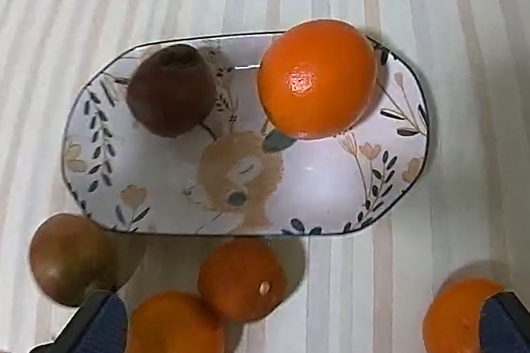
1. Suppose a bug flipped the camera feed horizontally. Would the dark brown fruit seen at x=173, y=89 then show up to the right or left of the large orange seen at x=317, y=77?
[1] right
[2] left
1
2. Which direction, right or left as seen by the camera, moves the reddish apple horizontally farther from the large orange seen at x=317, y=77?
[1] right
[2] left
2
3. If the robot finishes with the reddish apple and moves on to the dark brown fruit seen at x=173, y=89, is its sideways motion in the image to the right or left?
[1] left
[2] right
2
